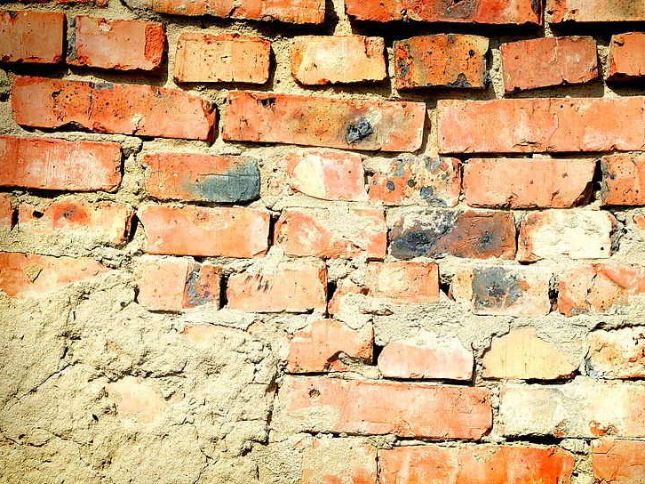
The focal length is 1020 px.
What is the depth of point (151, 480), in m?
1.20
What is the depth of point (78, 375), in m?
1.20
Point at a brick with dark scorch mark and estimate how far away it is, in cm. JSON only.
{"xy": [453, 235], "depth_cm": 122.4}
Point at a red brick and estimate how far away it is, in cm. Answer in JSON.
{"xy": [386, 407], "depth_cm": 121.2}
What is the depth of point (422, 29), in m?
1.23
